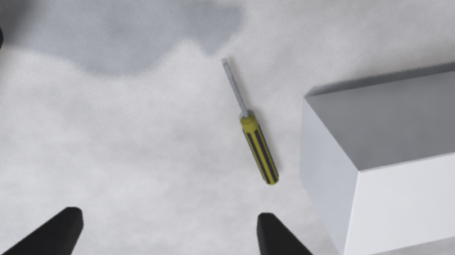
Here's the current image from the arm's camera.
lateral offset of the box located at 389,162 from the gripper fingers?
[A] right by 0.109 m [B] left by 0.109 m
[A] right by 0.109 m

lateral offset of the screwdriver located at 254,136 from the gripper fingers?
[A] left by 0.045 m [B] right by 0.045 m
[B] right by 0.045 m

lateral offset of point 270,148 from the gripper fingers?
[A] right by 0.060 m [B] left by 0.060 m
[A] right by 0.060 m

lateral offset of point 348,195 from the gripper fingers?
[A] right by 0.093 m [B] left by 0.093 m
[A] right by 0.093 m

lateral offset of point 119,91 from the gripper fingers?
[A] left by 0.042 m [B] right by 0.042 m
[A] left by 0.042 m

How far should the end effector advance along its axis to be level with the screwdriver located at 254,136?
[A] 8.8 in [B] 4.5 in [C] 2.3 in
[B] 4.5 in

